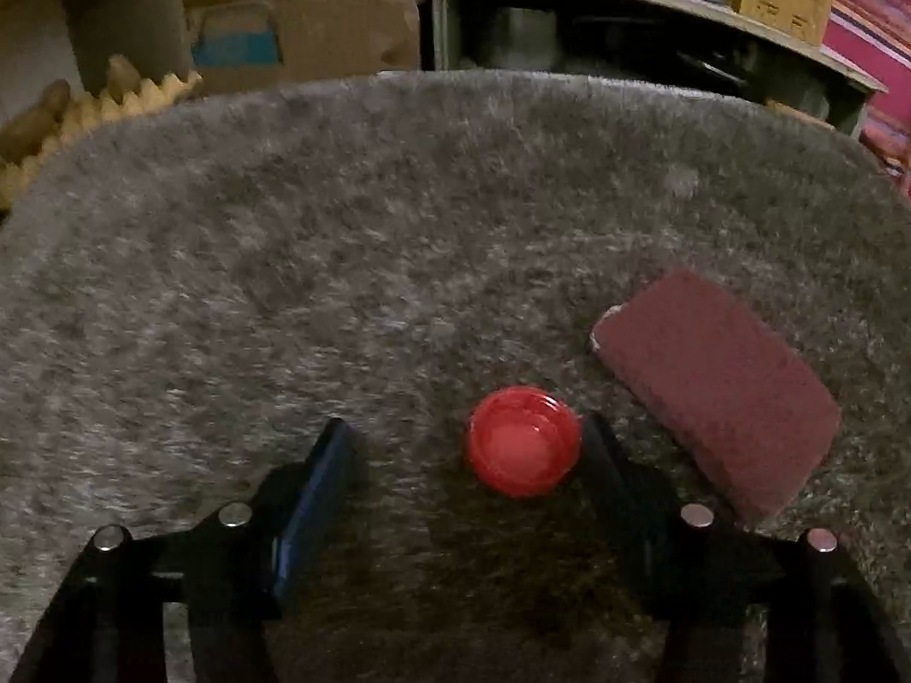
the red cap physical width ... 1.2 inches.
spatial distance the grey rug near (214, 277) to the red cap near (523, 437) ... 5.1 inches.
depth order the grey rug vs the red cap - farther ... The grey rug.
